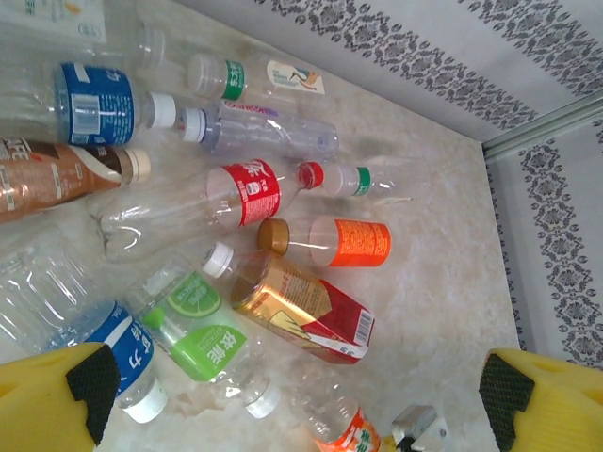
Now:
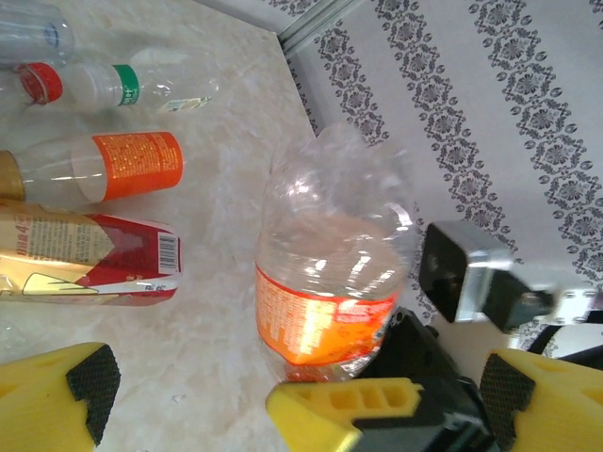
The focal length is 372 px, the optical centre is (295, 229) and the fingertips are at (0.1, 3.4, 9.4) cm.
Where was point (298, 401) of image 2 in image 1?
out of view
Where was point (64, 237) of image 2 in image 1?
[305, 292]
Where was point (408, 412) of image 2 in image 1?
out of view
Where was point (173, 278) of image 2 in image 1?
[361, 349]
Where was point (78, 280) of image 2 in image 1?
[303, 325]
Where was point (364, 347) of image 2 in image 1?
out of view
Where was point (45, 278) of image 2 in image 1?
[285, 316]
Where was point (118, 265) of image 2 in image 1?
[330, 324]
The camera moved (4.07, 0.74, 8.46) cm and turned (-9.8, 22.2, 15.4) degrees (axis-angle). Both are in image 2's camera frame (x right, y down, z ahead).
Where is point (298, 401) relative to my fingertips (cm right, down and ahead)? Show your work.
Match in image 1: out of view, so can't triangulate
Depth by eye ≈ 15.1 cm
Right of the camera = (x − centre x) × depth ÷ focal length = (298 − 295) × 15.1 ÷ 372 = 0.1 cm
Down from the camera = (y − centre y) × depth ÷ focal length = (401 − 229) × 15.1 ÷ 372 = 7.0 cm
From the fingertips = (right, down, depth) − fingertips = (0.1, 7.0, 15.1) − (0.1, 3.4, 9.4) = (0.0, 3.6, 5.7) cm
Between the fingers? no
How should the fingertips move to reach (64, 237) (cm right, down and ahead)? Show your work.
Match in image 1: (305, 292)
Lens distortion: small
Corrected for the turn = (305, 292) rotated by (9.8, -22.2, -15.4) degrees = (166, 245)
Disparity in x = 166 − 64 = 102 px
Pixels from centre = 166 − 295 = -129 px
Depth = (focal length × move right − pixels from centre × move ahead) ÷ disparity = (372 × 4.07 − (-129) × 8.46) ÷ 102 = (1514.04 − (-1091.34)) ÷ 102 = 2605.38 ÷ 102 = 25.5 cm
Right of the camera ≈ -16.0 cm
Down from the camera ≈ 0.6 cm
From the fingertips = (right, down, depth) − fingertips = (-16.0, 0.6, 25.5) − (0.1, 3.4, 9.4) = (-16.1, -2.8, 16.1) cm
Between the fingers? no
